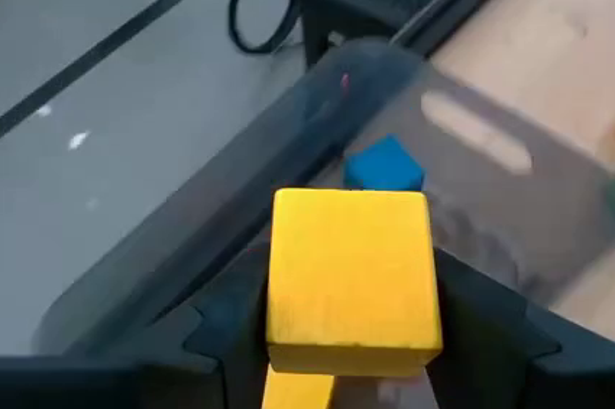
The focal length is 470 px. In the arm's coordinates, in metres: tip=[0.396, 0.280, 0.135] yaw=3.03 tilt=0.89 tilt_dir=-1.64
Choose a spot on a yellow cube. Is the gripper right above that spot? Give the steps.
Yellow cube: pixel (350, 276)
Where the gripper would land: (340, 271)
Error right in the image ≈ 0.001 m
Error up in the image ≈ -0.010 m
Image right, in the arm's axes = (cos(yaw), sin(yaw)) = (cos(3.03), sin(3.03)) = (-0.994, 0.111)
Image up, in the arm's axes = (-sin(yaw), cos(yaw)) = (-0.111, -0.994)
Move = error right * image right + error up * image up = 0.001 * (-0.994, 0.111) + (-0.010) * (-0.111, -0.994) = (0.000, 0.010) m
Goal = tip + move = (0.396, 0.280) + (0.000, 0.010) = (0.396, 0.290) m
Length of the move = sqrt(0.000^2 + 0.010^2) = 0.010 m
Lined up (within 0.02 m)? 0.010 < 0.02, so yes
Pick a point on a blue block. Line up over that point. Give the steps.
Blue block: pixel (382, 165)
Where the gripper would land: (340, 271)
Error right in the image ≈ 0.028 m
Error up in the image ≈ 0.094 m
Image right, in the arm's axes = (cos(yaw), sin(yaw)) = (cos(3.03), sin(3.03)) = (-0.994, 0.111)
Image up, in the arm's axes = (-sin(yaw), cos(yaw)) = (-0.111, -0.994)
Move = error right * image right + error up * image up = 0.028 * (-0.994, 0.111) + 0.094 * (-0.111, -0.994) = (-0.038, -0.090) m
Goal = tip + move = (0.396, 0.280) + (-0.038, -0.090) = (0.358, 0.190) m
Length of the move = sqrt((-0.038)^2 + (-0.090)^2) = 0.098 m
Already lined up (within 0.02 m)? 0.098 >= 0.02, so no
